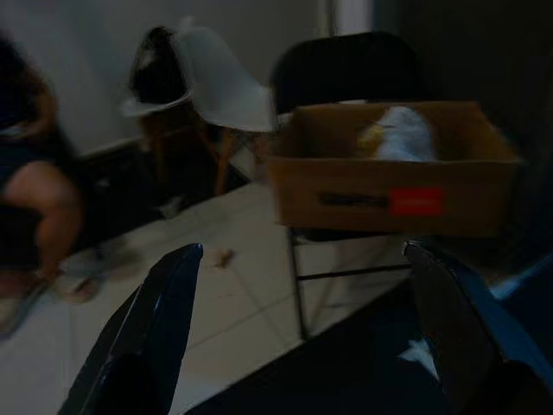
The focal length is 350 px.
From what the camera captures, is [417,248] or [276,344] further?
[276,344]

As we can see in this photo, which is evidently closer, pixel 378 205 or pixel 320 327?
pixel 378 205

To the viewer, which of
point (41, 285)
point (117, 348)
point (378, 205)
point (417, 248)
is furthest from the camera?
point (41, 285)

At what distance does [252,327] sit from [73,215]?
0.632 m

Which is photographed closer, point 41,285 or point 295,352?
point 295,352

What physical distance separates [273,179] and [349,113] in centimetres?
30.0

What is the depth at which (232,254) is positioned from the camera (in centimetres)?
128.0

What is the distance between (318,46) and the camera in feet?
2.969

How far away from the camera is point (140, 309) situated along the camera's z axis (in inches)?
2.99

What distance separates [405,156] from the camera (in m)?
0.711

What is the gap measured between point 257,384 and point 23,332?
2.624 feet

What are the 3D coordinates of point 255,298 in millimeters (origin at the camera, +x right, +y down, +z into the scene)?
(-64, 299, 1087)

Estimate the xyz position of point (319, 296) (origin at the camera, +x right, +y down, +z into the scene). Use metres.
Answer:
(0.130, 0.282, 1.054)

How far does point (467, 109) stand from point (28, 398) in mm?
1308

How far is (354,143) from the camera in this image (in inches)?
35.02

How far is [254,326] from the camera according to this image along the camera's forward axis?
3.292 feet

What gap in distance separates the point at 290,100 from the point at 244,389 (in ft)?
2.389

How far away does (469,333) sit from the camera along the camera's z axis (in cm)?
7.5

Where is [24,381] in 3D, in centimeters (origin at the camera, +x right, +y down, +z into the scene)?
(-68.9, 49.4, 96.8)

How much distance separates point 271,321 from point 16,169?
34.60 inches

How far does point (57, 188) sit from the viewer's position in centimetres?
103.0

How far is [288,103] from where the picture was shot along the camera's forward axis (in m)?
0.908

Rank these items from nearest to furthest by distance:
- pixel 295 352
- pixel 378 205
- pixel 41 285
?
pixel 378 205 → pixel 295 352 → pixel 41 285
